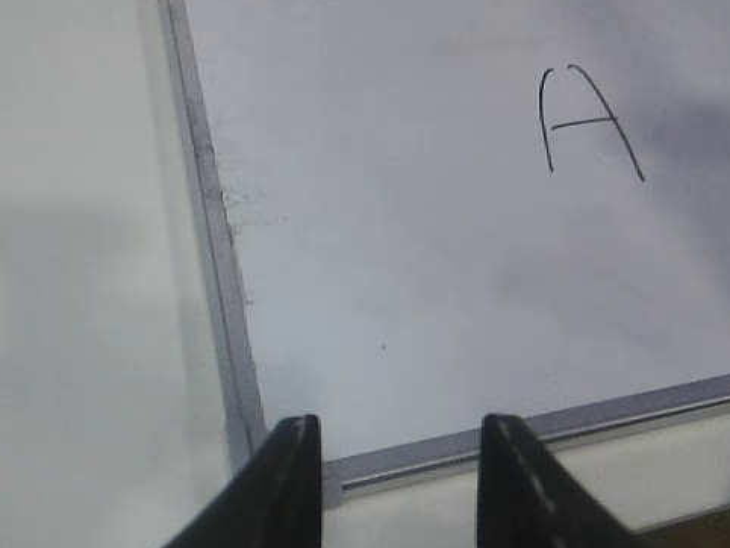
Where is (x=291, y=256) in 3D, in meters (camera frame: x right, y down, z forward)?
(-0.040, -0.010, 0.409)

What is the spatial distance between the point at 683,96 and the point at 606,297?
184 mm

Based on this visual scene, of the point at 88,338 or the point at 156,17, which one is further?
the point at 156,17

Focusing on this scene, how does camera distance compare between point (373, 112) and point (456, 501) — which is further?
point (373, 112)

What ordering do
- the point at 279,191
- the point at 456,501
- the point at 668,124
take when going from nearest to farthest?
1. the point at 456,501
2. the point at 279,191
3. the point at 668,124

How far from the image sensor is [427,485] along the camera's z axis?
349mm

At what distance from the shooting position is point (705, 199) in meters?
0.452

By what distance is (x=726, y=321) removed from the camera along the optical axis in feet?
1.327

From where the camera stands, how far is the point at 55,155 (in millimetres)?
445

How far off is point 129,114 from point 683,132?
353 millimetres

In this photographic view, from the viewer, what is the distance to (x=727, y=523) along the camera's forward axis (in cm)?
44.5

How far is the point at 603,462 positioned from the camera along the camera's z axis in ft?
1.185

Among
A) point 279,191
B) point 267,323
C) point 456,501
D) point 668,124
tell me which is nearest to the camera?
point 456,501

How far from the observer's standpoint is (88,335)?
38.2cm

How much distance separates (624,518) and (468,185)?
0.667ft

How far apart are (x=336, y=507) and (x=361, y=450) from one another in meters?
0.028

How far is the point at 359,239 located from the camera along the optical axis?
418 mm

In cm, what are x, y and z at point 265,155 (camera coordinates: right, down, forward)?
(-5.9, -7.1, 44.8)

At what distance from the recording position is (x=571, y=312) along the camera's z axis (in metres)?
0.401

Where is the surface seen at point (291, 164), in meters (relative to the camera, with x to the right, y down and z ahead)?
(-0.044, -0.065, 0.445)

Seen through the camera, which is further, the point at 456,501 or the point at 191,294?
the point at 191,294

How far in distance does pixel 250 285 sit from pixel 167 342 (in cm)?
5.1

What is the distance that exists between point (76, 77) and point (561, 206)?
314 mm
